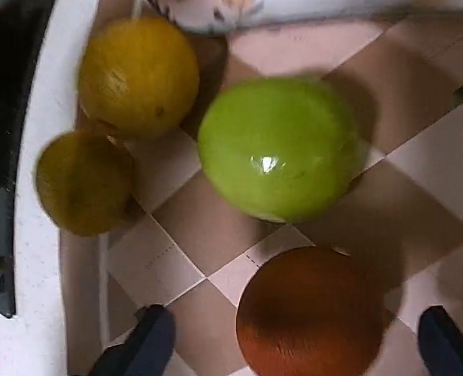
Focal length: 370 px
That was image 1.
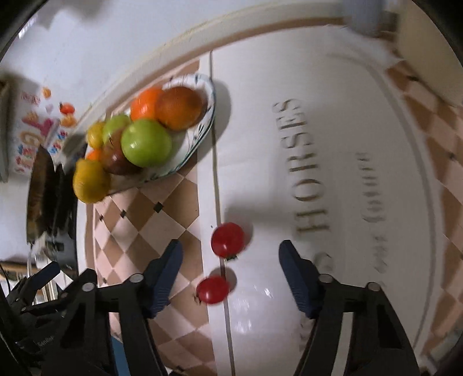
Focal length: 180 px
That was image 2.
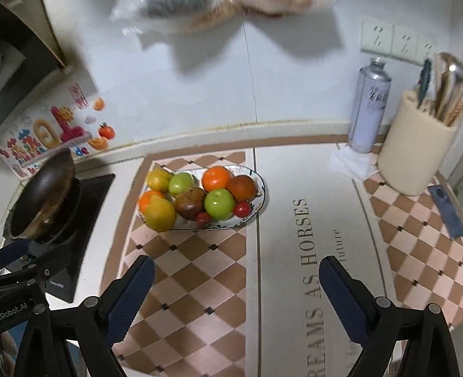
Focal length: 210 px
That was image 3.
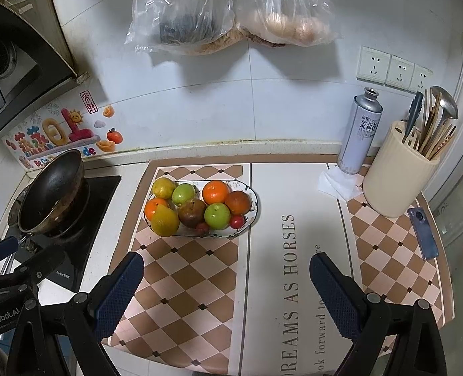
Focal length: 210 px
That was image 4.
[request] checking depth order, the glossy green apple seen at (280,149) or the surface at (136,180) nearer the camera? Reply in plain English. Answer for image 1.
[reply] I'd say the glossy green apple seen at (280,149).
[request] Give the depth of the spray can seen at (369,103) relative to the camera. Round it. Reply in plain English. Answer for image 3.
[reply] The camera is 14 inches from the spray can seen at (369,103).
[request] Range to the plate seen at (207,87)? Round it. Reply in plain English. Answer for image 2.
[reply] It's roughly 7 inches from the lens.
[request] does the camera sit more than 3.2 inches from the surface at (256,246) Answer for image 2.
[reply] Yes
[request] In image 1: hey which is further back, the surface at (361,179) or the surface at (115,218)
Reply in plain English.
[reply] Looks like the surface at (115,218).
